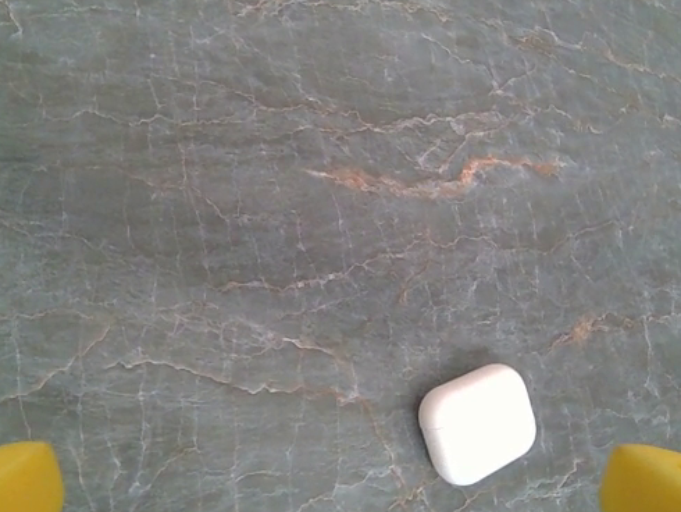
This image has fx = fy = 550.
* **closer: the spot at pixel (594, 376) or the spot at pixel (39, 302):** the spot at pixel (39, 302)
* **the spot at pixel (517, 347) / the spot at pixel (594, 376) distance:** 6.0cm
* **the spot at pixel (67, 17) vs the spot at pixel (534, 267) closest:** the spot at pixel (67, 17)
